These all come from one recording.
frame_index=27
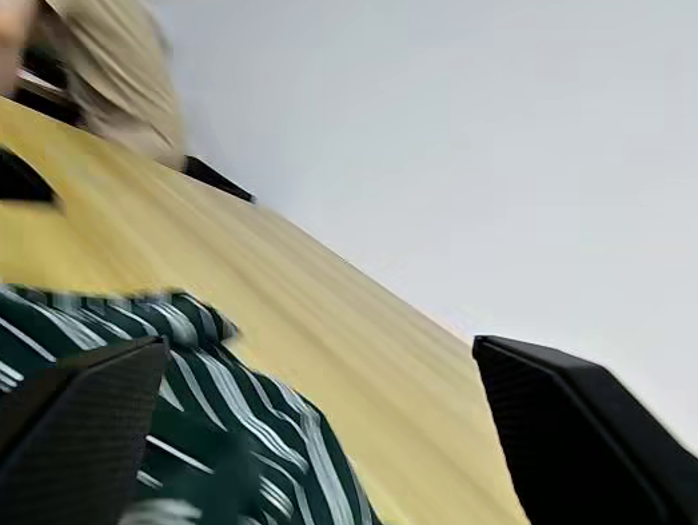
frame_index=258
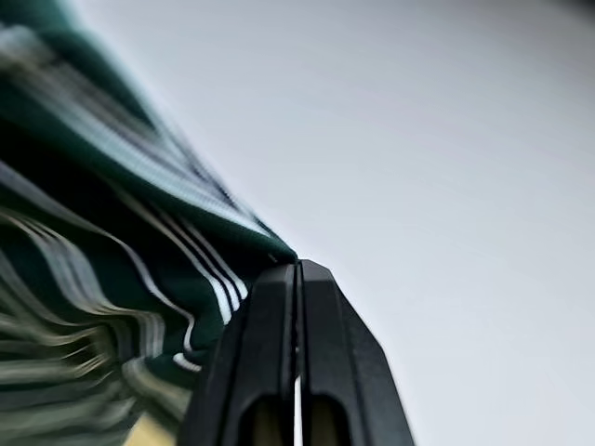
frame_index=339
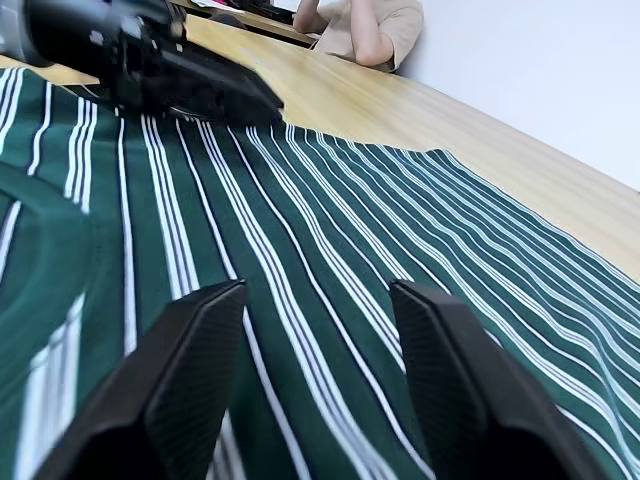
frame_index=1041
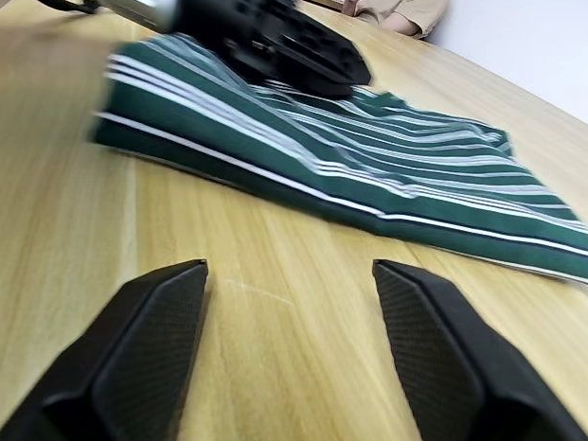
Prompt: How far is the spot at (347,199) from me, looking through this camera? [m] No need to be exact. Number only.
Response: 0.15

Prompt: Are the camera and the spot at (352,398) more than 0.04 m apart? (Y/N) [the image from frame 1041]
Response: Y

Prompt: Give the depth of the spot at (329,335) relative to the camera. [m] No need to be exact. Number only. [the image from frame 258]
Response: 0.06

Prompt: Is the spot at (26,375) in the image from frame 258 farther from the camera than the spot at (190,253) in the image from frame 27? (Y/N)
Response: N

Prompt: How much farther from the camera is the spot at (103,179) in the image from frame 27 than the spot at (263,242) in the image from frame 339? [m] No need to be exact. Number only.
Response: 0.39

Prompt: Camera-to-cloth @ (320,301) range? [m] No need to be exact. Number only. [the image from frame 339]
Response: 0.15

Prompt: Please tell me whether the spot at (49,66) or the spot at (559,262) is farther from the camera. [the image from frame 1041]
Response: spot at (49,66)

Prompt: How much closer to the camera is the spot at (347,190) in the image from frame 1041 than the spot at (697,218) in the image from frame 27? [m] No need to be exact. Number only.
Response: 0.43

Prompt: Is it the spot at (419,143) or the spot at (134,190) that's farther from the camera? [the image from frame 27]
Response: spot at (419,143)

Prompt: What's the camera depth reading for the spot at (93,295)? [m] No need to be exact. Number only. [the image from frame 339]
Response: 0.12

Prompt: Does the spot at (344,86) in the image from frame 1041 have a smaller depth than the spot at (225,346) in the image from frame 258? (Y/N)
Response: N

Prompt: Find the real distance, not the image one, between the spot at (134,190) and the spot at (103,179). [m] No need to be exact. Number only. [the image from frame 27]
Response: 0.04

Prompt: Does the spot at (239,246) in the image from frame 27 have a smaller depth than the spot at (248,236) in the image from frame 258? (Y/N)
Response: N

